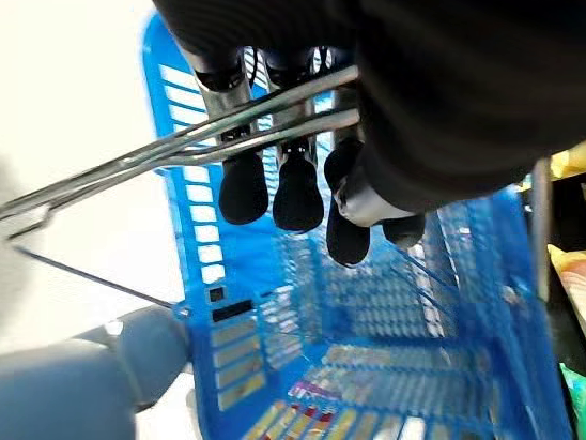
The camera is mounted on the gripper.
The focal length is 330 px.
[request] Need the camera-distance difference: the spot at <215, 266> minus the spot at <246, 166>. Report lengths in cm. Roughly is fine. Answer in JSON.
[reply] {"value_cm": 19}
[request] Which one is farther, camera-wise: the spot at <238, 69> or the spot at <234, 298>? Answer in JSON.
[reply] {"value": "spot at <234, 298>"}
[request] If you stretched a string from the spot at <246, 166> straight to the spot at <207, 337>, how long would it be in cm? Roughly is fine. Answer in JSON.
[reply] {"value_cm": 22}
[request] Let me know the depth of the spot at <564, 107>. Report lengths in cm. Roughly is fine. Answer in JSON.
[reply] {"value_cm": 5}
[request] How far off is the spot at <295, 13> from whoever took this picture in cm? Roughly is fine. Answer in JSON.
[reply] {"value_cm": 7}
